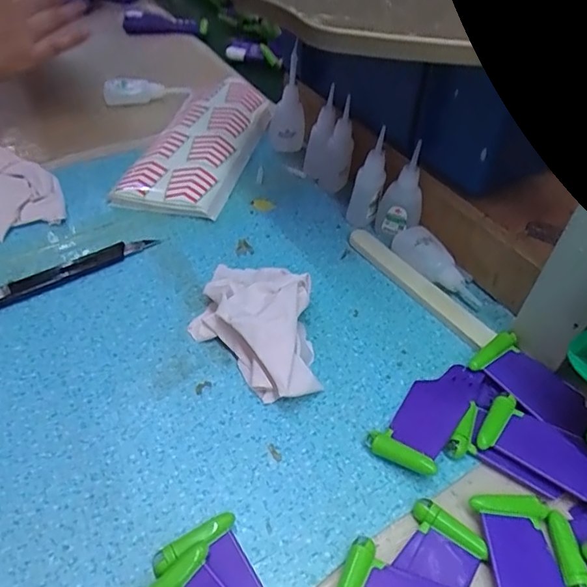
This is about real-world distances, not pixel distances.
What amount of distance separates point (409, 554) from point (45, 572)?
0.604 feet

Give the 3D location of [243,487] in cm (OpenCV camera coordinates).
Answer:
(-2.9, 11.0, 29.3)

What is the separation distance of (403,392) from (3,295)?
29.3 cm

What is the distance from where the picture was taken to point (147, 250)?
0.422 m

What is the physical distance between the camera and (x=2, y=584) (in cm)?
25.3

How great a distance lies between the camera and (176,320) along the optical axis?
37.6 cm

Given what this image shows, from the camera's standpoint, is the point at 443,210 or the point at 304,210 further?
the point at 304,210

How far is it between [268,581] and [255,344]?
132mm

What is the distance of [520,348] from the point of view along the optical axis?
352 mm

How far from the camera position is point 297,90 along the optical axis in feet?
1.624

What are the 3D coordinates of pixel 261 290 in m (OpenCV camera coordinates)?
(-0.022, -0.002, 0.364)

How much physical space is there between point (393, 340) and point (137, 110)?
16.47 inches

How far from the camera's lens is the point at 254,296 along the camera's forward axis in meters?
0.361

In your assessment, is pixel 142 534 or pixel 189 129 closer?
pixel 142 534

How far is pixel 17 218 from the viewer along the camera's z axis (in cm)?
43.1

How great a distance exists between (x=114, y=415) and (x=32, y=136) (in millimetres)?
412

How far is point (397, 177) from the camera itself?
1.380ft

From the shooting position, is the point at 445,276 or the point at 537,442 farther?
the point at 445,276

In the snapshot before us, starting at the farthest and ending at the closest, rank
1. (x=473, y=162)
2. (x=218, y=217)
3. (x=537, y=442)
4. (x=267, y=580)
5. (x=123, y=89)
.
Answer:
(x=123, y=89) → (x=218, y=217) → (x=473, y=162) → (x=537, y=442) → (x=267, y=580)

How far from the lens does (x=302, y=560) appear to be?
268 millimetres

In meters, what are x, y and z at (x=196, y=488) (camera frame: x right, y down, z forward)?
(-0.055, 0.110, 0.291)

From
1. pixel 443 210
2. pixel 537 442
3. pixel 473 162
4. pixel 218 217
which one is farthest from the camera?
pixel 218 217

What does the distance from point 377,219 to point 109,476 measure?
11.35 inches
